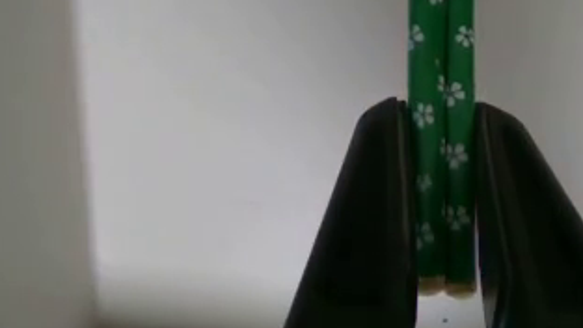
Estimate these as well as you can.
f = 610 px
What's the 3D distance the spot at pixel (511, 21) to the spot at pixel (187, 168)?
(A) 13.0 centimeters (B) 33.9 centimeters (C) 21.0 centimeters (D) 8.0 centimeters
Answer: A
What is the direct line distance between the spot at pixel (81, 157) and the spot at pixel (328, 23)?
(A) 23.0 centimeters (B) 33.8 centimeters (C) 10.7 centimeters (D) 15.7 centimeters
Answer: C
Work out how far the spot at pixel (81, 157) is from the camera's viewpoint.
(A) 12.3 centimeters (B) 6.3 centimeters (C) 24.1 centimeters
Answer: C
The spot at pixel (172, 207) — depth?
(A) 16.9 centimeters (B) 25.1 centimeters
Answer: B
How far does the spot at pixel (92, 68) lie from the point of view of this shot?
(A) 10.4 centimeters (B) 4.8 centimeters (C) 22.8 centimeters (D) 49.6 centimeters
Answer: C
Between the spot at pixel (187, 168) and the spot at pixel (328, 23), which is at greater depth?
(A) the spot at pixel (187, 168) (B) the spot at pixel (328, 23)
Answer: A
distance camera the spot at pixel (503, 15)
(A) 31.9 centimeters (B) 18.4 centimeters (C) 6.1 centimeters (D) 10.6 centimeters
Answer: B
